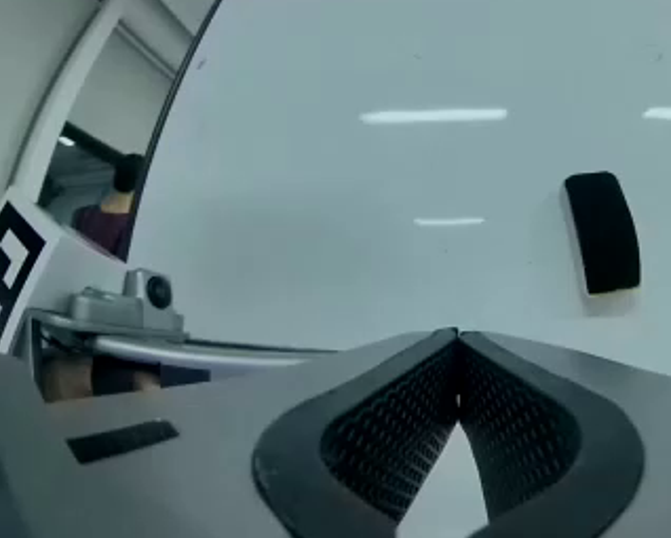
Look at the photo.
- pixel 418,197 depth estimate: 31.0 cm.
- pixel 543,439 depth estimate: 7.0 cm.
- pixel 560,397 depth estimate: 6.5 cm.
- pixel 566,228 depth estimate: 24.5 cm.
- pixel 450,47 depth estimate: 31.9 cm.
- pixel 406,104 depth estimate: 33.1 cm.
